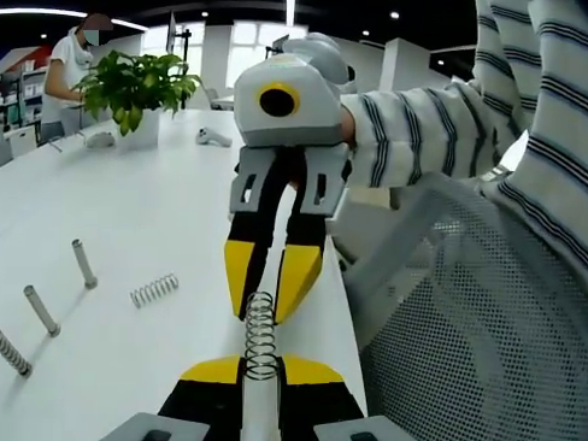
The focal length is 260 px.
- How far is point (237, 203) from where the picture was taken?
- 17 cm
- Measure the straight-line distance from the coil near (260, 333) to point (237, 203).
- 9 cm
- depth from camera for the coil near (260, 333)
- 13 cm
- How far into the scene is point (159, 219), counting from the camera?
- 34 cm
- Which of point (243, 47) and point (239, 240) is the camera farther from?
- point (243, 47)
